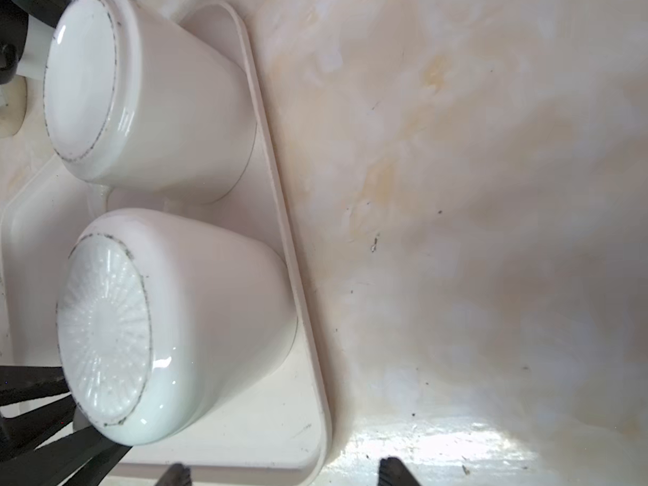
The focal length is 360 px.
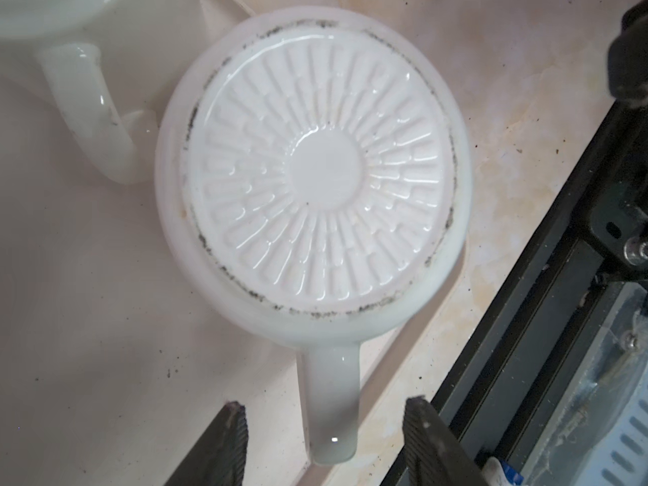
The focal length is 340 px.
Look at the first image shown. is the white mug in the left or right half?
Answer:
left
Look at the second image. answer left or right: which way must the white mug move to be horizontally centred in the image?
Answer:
right
